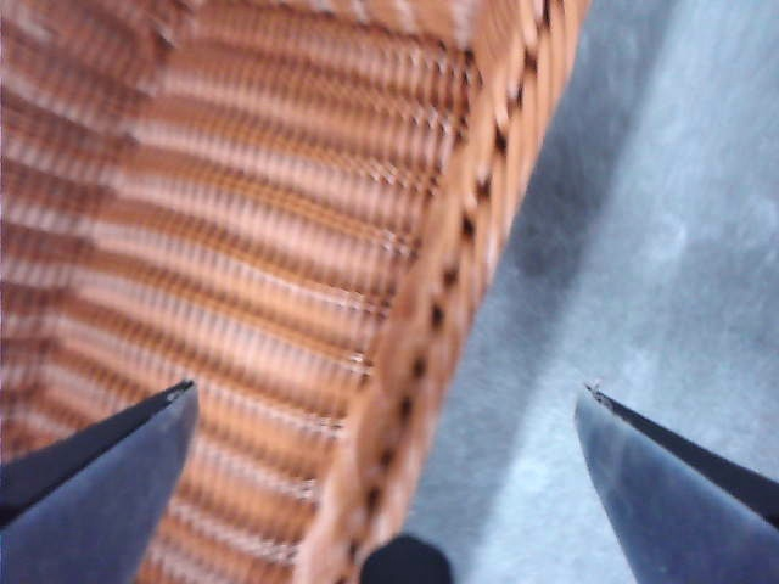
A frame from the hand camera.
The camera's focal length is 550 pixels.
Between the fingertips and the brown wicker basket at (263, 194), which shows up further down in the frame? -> the fingertips
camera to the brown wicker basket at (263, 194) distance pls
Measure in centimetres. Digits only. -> 20.7
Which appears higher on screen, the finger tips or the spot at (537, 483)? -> the finger tips
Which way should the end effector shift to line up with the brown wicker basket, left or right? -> left
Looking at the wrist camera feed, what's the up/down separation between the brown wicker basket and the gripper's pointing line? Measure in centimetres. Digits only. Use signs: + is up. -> 3.2
